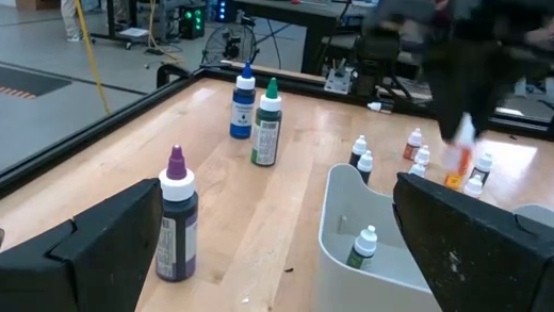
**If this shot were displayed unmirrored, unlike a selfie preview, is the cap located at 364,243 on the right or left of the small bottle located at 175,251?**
Right.

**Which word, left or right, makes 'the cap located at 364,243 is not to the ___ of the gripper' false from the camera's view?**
Right.

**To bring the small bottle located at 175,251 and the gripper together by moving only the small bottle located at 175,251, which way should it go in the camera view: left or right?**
Right.

